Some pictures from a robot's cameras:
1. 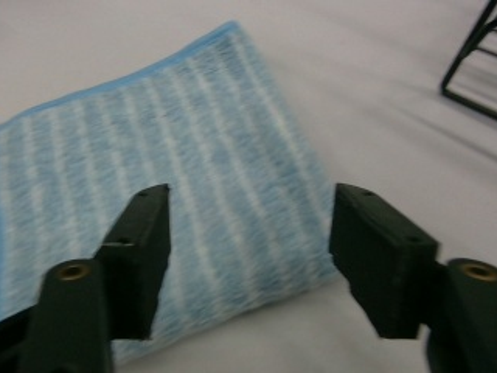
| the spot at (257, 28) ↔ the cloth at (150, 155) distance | 13 cm |
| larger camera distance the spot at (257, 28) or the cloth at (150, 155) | The spot at (257, 28) |
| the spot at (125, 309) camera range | 7 cm |
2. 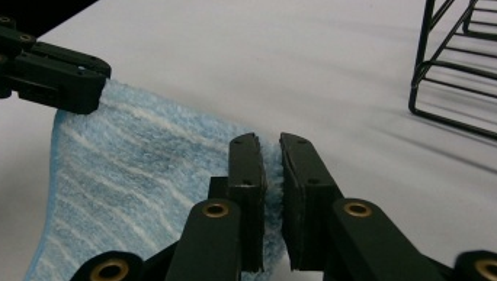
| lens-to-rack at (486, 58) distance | 25 cm |
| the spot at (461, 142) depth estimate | 20 cm |
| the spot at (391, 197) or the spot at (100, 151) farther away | The spot at (391, 197) |
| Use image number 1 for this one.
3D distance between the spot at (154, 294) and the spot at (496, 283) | 7 cm |
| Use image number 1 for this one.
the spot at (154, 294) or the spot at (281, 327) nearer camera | The spot at (154, 294) |
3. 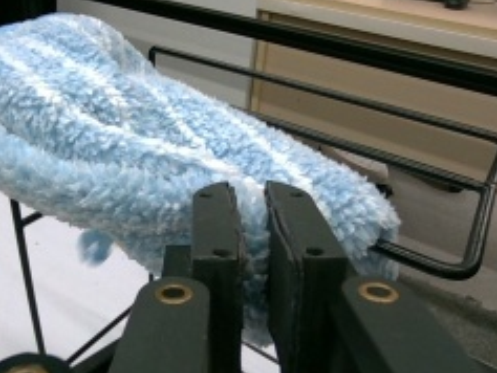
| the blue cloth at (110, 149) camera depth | 12 cm |
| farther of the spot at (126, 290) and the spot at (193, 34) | The spot at (193, 34) |
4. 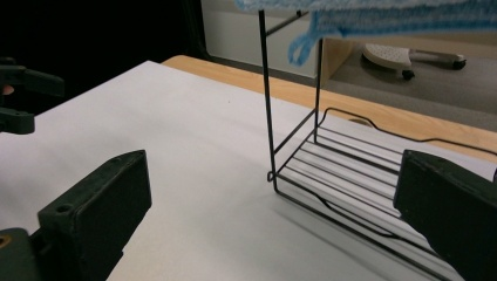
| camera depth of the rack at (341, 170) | 33 cm |
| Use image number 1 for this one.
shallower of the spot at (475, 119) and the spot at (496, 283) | The spot at (496, 283) |
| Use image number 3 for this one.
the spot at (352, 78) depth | 137 cm |
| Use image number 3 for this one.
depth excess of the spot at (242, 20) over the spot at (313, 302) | 101 cm |
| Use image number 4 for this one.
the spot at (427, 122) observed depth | 41 cm |
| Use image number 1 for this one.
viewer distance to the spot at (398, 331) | 8 cm |
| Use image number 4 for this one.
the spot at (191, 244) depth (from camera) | 28 cm |
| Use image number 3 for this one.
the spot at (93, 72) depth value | 15 cm |
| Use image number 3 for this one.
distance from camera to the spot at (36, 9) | 142 cm |
